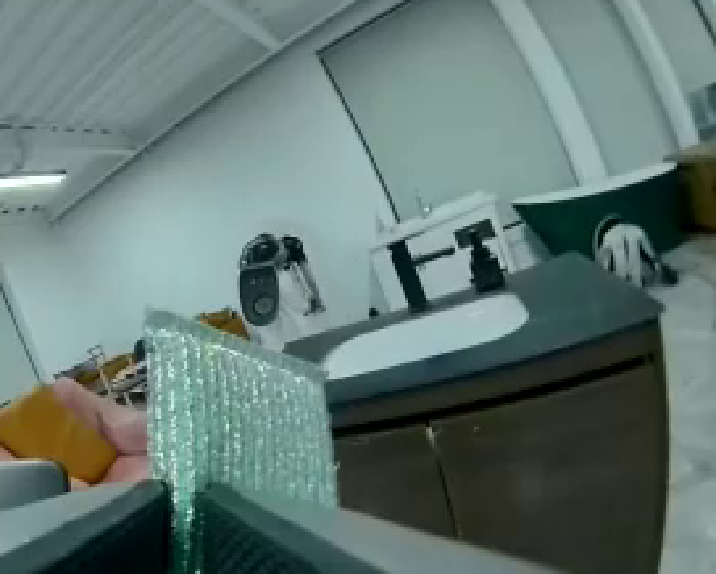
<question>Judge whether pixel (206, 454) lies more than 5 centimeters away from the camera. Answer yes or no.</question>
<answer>Yes</answer>
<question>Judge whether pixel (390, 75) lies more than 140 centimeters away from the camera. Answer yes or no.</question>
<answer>Yes</answer>
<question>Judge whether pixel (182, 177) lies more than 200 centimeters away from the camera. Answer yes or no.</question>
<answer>Yes</answer>
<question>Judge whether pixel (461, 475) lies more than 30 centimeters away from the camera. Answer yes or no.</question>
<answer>Yes</answer>
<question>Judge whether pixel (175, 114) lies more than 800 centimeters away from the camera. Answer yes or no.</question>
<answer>No</answer>
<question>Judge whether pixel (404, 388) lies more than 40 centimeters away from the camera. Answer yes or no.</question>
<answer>Yes</answer>
